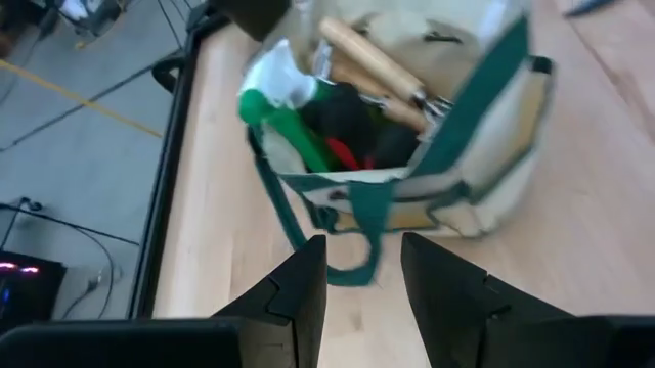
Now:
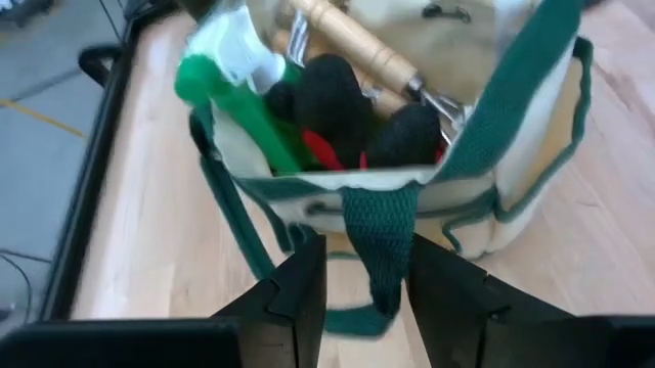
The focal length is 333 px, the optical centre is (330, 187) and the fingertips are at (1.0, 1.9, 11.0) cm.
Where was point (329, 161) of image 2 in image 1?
[346, 158]
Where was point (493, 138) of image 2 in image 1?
[452, 149]
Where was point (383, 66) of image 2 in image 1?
[393, 81]
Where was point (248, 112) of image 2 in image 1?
[287, 126]
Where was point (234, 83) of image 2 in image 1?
[277, 106]
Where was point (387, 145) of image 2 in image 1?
[384, 149]
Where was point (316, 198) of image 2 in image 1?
[334, 188]
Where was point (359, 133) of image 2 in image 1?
[369, 138]
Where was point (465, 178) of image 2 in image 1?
[435, 174]
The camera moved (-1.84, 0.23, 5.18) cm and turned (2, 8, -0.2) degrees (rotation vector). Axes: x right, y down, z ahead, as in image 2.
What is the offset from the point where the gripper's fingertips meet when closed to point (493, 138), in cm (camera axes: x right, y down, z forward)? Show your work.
Same point in image 1: (452, 149)
Lens distortion: small
Without the rotation = (452, 149) rotated by (-2, -8, 0.2) degrees = (401, 162)
Parallax in x = 401 - 493 = -92 px
Pixels from centre = 401 - 330 = 71 px
Depth = (focal length * move right - pixels from centre * move ahead) / parallax = (333 * (-1.84) - 71 * 5.18) / (-92) = (-612.72 - 367.78) / (-92) = -980.5 / (-92) = 10.7 cm
Right of the camera = (x - centre x) * depth / focal length = (493 - 330) * 10.7 / 333 = 5.2 cm
Down from the camera = (y - centre y) * depth / focal length = (138 - 187) * 10.7 / 333 = -1.6 cm
From the fingertips = (right, down, depth) - fingertips = (5.2, -1.6, 10.7) - (1.0, 1.9, 11.0) = (4.2, -3.5, -0.3) cm
Between the fingers? no
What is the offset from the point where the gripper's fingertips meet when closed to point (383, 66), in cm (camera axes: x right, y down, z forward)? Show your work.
Same point in image 1: (393, 81)
Lens distortion: small
Without the rotation = (393, 81) rotated by (-2, -8, 0.2) degrees = (346, 95)
Parallax in x = 346 - 383 = -37 px
Pixels from centre = 346 - 330 = 16 px
Depth = (focal length * move right - pixels from centre * move ahead) / parallax = (333 * (-1.84) - 16 * 5.18) / (-37) = (-612.72 - 82.88) / (-37) = -695.6 / (-37) = 18.8 cm
Right of the camera = (x - centre x) * depth / focal length = (383 - 330) * 18.8 / 333 = 3.0 cm
Down from the camera = (y - centre y) * depth / focal length = (66 - 187) * 18.8 / 333 = -6.8 cm
From the fingertips = (right, down, depth) - fingertips = (3.0, -6.8, 18.8) - (1.0, 1.9, 11.0) = (2.0, -8.7, 7.8) cm
Between the fingers? no
